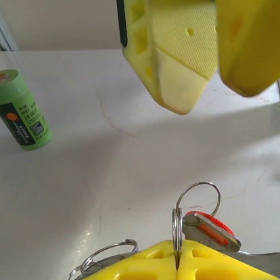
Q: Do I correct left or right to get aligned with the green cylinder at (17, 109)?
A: Left for the green cylinder at (17, 109).
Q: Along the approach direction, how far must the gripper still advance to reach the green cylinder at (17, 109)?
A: About 27.2 centimeters, forward only.
